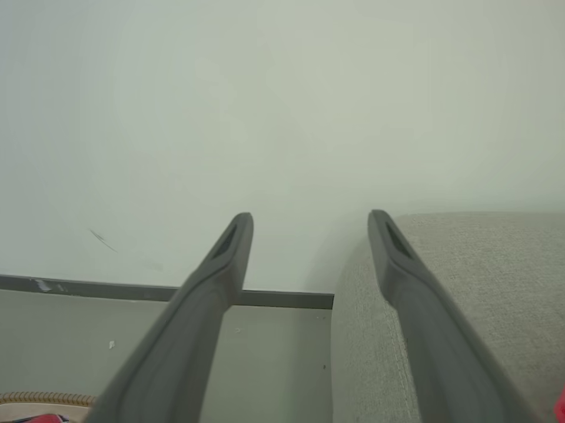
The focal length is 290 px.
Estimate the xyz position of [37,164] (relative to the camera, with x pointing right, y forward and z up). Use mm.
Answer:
(-404, 487, 77)

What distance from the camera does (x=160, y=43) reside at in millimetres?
359

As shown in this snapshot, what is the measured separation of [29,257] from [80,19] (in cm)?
52.0

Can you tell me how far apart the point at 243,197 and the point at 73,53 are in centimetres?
29.5

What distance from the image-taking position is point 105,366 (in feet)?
1.752

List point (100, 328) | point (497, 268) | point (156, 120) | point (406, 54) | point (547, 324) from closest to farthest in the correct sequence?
point (547, 324) < point (497, 268) < point (406, 54) < point (156, 120) < point (100, 328)

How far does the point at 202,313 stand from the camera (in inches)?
2.86

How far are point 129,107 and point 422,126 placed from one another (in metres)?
0.401

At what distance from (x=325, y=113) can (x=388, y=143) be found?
9.8 cm

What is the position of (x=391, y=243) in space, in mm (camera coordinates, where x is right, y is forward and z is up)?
(32, 85, -9)

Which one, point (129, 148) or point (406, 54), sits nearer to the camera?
point (406, 54)

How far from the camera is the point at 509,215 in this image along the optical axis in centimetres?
31.9

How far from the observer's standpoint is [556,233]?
0.270 metres

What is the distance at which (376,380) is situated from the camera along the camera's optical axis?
0.215 meters

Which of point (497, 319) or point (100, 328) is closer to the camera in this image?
point (497, 319)

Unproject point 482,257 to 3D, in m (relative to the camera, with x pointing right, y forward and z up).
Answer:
(0.176, 0.248, -0.041)

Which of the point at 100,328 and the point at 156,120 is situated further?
the point at 100,328

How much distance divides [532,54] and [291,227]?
1.289 ft

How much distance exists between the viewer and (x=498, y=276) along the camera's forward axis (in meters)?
0.228

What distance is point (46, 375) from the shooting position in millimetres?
521

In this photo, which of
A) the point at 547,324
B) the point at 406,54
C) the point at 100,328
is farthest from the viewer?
the point at 100,328

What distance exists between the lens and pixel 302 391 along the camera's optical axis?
49.0 cm

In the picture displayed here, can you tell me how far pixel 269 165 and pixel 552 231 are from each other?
1.128 ft
